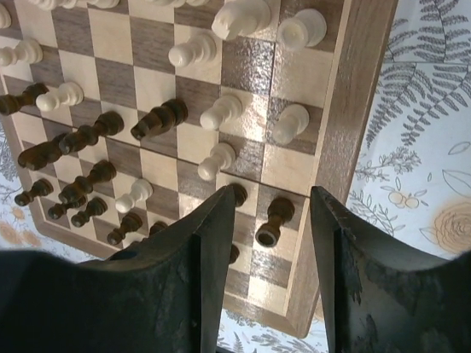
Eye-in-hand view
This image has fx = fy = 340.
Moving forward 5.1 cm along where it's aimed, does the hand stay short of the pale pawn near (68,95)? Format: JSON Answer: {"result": true}
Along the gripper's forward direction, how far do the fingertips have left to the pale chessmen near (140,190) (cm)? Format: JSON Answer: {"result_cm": 5.5}
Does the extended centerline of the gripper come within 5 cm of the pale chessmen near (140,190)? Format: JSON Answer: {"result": false}
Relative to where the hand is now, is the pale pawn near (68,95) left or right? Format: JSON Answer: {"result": "left"}
